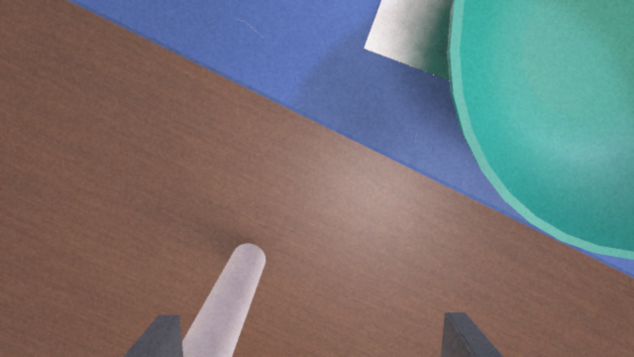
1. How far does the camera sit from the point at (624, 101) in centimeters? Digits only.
15.5
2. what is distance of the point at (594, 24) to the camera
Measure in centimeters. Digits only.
14.8
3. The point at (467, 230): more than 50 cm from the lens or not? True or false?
true
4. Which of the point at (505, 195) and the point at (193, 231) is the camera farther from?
point at (193, 231)
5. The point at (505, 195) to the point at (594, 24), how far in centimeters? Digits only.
9.4
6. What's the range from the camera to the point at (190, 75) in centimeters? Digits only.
80.7
